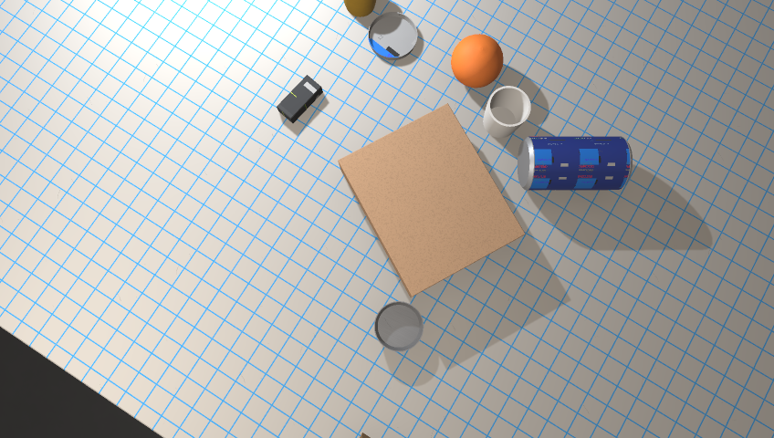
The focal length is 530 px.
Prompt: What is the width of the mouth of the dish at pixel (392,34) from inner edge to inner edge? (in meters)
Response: 0.064

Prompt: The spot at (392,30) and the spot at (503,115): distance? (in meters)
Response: 0.189

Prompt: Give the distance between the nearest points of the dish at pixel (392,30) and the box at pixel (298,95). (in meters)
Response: 0.087

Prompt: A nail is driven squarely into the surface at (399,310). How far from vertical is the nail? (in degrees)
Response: 1

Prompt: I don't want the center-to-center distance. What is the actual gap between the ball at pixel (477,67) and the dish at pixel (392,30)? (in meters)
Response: 0.055

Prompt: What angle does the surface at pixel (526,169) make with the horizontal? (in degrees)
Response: 89

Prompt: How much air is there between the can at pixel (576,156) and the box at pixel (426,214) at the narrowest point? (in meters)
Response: 0.034

